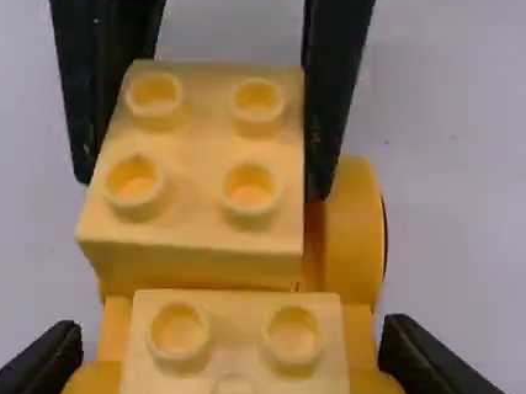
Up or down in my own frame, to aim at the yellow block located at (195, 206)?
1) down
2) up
2
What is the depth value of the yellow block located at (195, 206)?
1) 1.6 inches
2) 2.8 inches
2
